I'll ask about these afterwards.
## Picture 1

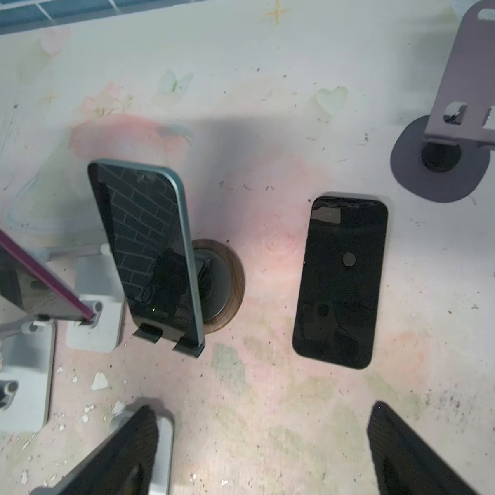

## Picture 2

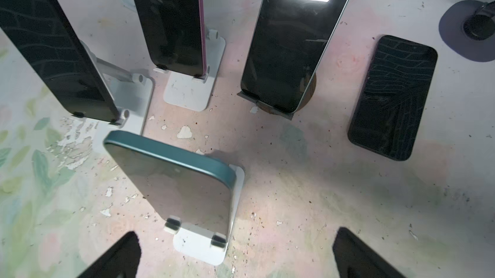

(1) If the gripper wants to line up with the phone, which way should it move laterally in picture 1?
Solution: right
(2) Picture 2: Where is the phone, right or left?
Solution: right
